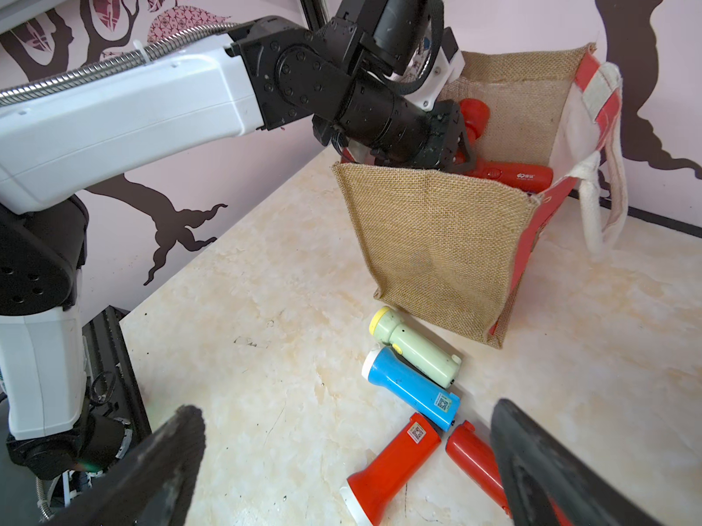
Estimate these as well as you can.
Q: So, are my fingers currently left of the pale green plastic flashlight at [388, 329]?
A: Yep.
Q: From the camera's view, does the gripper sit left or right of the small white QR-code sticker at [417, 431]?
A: Left.
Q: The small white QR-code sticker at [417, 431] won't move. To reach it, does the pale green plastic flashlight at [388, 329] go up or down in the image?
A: Down.
